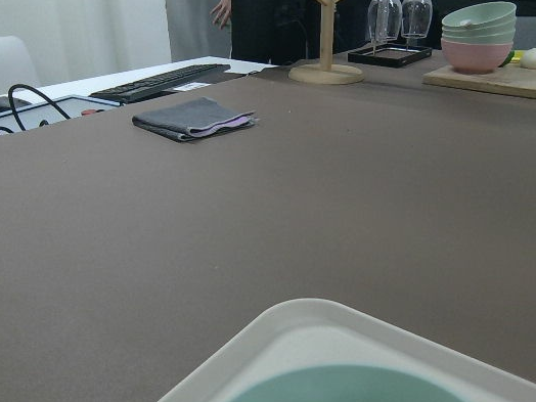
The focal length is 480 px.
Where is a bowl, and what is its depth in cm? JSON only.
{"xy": [469, 58], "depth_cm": 88.7}
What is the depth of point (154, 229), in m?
0.385
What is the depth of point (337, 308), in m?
0.278
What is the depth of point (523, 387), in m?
0.227
